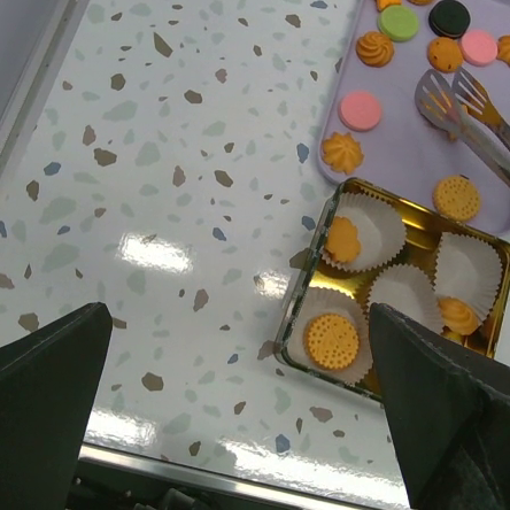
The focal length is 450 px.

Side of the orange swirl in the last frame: right.
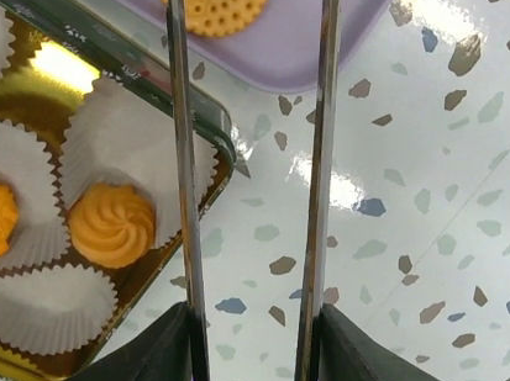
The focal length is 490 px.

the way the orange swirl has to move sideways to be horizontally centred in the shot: right.
